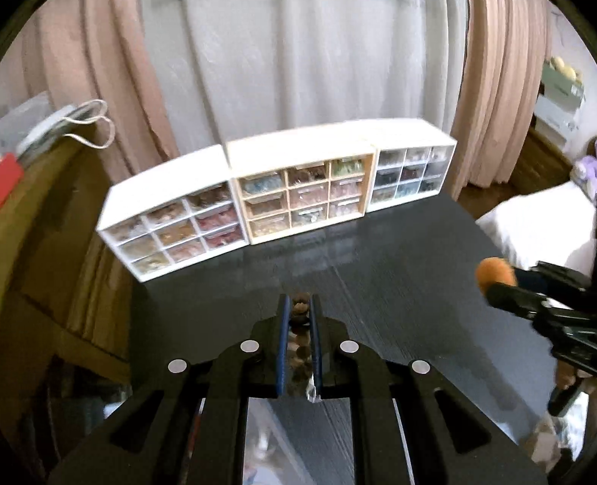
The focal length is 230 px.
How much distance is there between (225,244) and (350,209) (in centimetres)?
19.1

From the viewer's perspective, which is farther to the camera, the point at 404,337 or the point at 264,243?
the point at 264,243

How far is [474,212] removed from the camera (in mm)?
1014

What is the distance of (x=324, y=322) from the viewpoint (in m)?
0.095

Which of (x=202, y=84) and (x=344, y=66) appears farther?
(x=344, y=66)

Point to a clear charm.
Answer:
(312,390)

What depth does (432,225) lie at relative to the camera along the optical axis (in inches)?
13.41

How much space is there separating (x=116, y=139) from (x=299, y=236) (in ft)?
1.814

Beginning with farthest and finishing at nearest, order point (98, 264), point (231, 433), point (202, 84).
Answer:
1. point (202, 84)
2. point (98, 264)
3. point (231, 433)

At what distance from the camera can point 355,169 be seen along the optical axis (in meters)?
0.294

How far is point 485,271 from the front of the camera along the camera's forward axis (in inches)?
4.80

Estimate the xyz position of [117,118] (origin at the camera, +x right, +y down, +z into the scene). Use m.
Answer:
(-0.465, -0.322, 0.401)

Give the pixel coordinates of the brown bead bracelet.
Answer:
[300, 310]

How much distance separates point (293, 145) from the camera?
0.279 metres

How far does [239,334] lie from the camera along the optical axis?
0.796 ft

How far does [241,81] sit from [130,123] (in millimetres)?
349

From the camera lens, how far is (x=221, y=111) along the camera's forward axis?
0.623 metres

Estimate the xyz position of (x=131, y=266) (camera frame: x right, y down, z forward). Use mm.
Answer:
(-231, 33, 263)

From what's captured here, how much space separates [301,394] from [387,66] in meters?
0.963

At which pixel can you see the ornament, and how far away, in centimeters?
(495, 272), 11.5 centimeters
